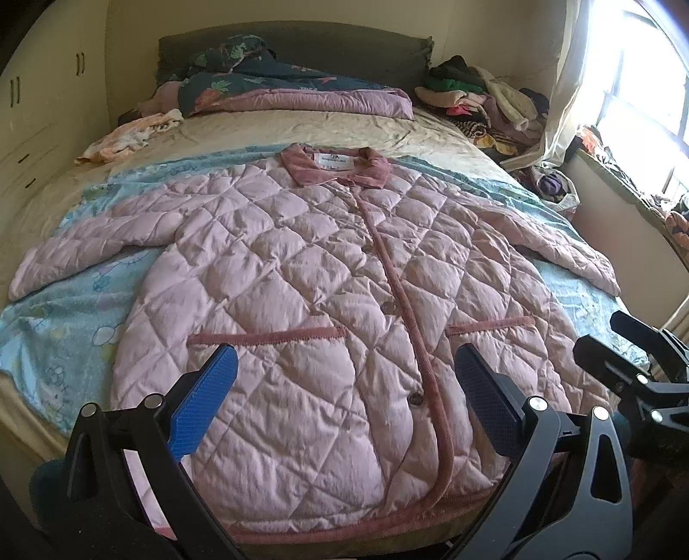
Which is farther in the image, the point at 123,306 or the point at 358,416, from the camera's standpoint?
the point at 123,306

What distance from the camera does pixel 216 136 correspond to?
0.736m

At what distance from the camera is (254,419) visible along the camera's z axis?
6.78 inches

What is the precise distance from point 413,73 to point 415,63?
0.094 m

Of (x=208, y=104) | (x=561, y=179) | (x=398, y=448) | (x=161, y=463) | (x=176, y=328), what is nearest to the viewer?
(x=161, y=463)

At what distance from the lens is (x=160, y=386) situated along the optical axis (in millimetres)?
169

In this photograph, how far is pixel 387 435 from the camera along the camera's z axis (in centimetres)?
18.3

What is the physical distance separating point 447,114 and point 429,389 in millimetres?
1810

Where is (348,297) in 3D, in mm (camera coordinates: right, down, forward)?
(5, 23, 269)

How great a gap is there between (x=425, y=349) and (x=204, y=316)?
215mm

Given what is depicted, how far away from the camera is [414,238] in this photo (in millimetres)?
373

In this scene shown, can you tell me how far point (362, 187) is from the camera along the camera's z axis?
48.8 centimetres

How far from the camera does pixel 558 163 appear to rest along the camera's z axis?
4.371 feet

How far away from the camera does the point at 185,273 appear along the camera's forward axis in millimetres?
264

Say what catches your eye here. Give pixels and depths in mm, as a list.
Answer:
- headboard [302,48]: 1372 mm
- pink quilted jacket [310,276]: 285 mm

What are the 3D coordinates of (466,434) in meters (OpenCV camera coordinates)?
(0.105, 0.137, 0.181)

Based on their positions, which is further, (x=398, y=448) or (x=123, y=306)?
(x=123, y=306)

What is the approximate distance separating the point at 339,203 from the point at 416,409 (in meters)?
0.332
